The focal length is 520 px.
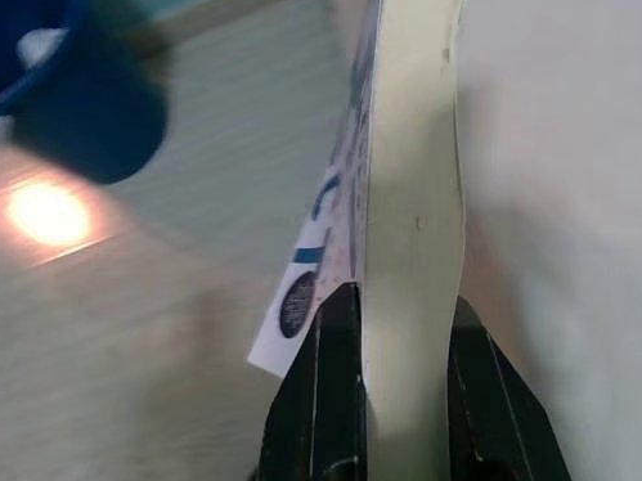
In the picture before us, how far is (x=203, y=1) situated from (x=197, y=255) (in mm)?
503

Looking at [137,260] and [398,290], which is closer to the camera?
[398,290]

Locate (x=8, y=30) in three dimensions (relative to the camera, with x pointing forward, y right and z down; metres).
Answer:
(0.864, -0.509, -0.343)

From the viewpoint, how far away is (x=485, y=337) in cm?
7.5

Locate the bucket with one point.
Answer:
(45, 61)

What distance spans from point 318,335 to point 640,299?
23.7 cm

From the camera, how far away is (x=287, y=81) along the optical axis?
0.898m

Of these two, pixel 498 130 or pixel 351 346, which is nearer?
pixel 351 346

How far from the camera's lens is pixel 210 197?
85.5 cm

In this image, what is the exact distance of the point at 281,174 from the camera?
2.722 feet

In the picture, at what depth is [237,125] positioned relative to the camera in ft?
2.928

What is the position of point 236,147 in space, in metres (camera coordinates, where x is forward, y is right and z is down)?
(0.877, -0.142, -0.156)

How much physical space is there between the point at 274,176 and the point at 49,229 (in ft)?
1.341

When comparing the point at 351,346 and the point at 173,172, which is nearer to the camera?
the point at 351,346

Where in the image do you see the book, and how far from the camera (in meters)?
(403, 184), 0.069 meters

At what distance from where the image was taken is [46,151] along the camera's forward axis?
2.680 ft

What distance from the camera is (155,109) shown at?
91.7cm

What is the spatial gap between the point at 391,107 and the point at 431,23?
0.013 metres

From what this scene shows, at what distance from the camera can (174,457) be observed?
751 millimetres
